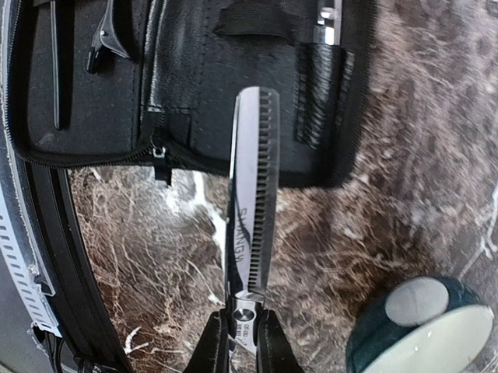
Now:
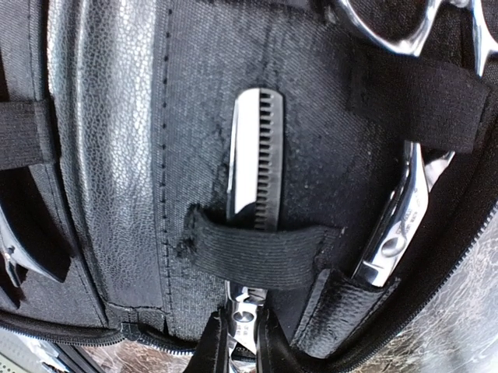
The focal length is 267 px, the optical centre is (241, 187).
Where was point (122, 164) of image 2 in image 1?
out of view
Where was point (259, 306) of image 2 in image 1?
on the gripper
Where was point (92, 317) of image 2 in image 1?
[125, 136]
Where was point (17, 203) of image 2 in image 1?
[118, 15]
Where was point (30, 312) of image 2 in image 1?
[64, 145]
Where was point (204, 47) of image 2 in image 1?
out of view
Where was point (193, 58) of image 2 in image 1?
out of view
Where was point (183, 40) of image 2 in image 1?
out of view
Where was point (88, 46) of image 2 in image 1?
out of view
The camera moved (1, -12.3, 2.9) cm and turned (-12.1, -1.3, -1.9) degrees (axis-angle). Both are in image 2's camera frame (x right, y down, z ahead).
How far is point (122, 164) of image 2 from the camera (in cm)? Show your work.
Same point in image 1: out of view, so can't triangulate
Depth by eye: about 6.6 cm
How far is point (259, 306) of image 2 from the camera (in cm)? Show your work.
Same point in image 1: it moves with the camera, so can't triangulate
Depth by eye: about 8.0 cm
